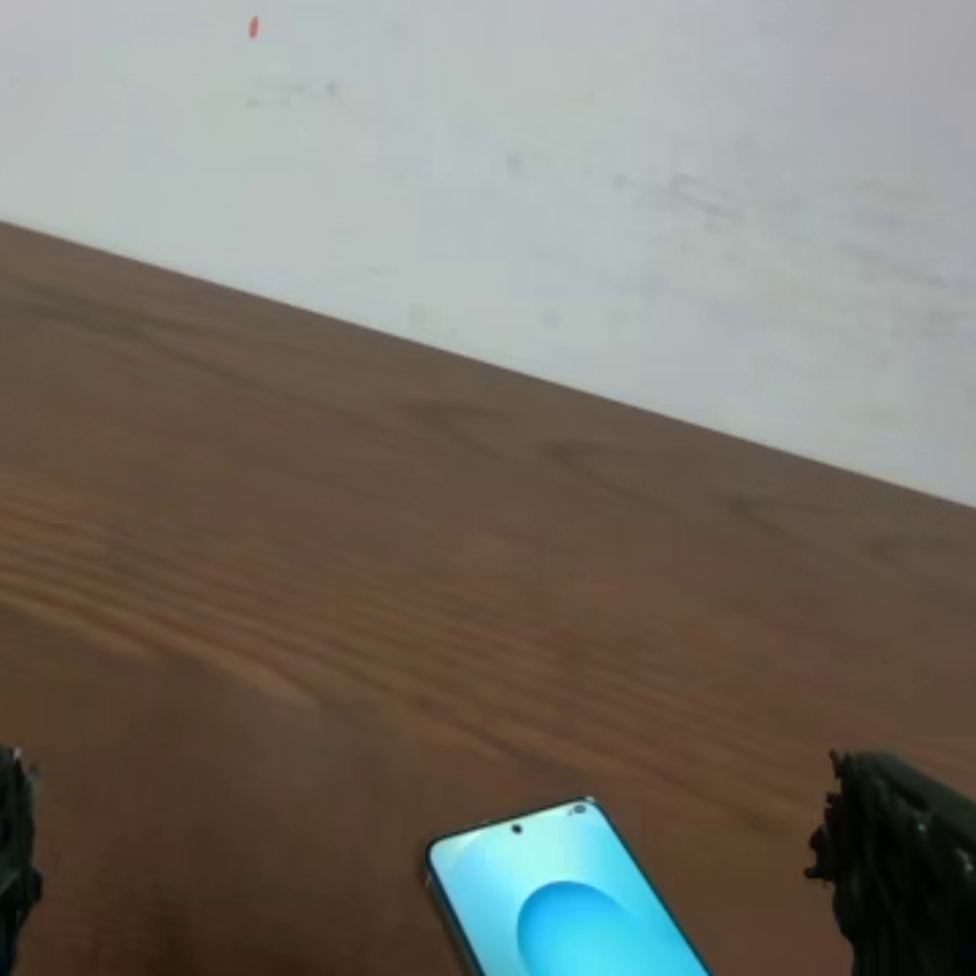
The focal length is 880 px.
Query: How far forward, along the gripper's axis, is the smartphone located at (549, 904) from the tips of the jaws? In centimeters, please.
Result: 11.2 cm.
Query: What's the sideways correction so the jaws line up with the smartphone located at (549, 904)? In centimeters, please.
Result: Right 3.7 cm.
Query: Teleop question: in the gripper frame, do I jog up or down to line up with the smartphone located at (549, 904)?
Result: Down.
